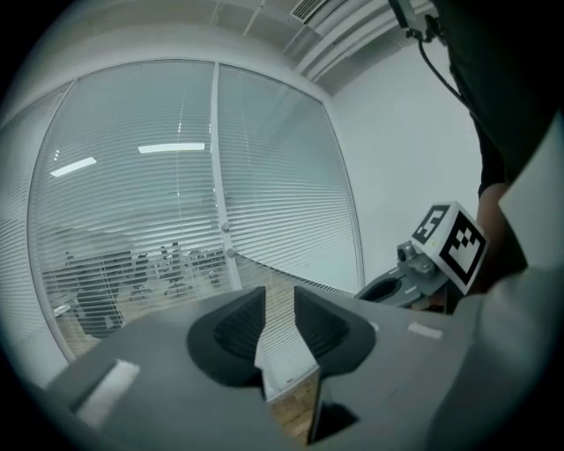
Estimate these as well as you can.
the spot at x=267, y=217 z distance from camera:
571 mm
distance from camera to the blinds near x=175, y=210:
348 mm
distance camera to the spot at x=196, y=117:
401 mm
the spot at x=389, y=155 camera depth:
742 mm
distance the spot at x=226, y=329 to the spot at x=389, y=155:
1193 mm
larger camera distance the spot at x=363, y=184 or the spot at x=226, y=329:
the spot at x=363, y=184
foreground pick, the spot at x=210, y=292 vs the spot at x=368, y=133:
the spot at x=210, y=292
